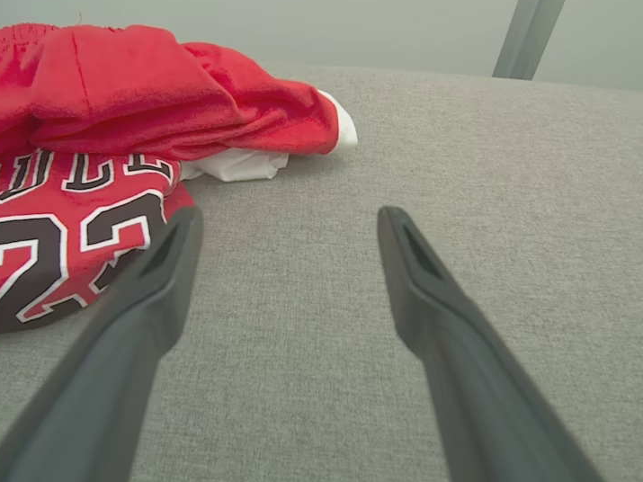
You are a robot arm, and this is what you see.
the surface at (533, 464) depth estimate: 0.060 m.
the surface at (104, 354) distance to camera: 0.067 m.
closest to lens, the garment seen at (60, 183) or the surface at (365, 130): The garment seen at (60, 183).
